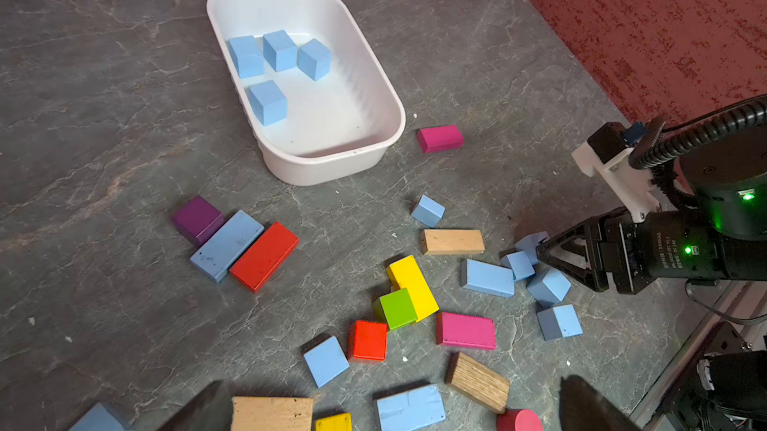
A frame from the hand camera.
For the TCP to aim directly at the blue-grey block near column 411, row 411, the required in-plane correction is 1.4 centimeters to the right and 19.4 centimeters down.
The lateral move that lines the hand up with the blue block near column 239, row 232 is 14.6 centimeters to the left.
Relative to the gripper, the white tub near column 338, row 131 is on the left.
Looking down the gripper's axis, the fingertips are behind the blue-grey block near column 411, row 411 by 12.2 centimeters.
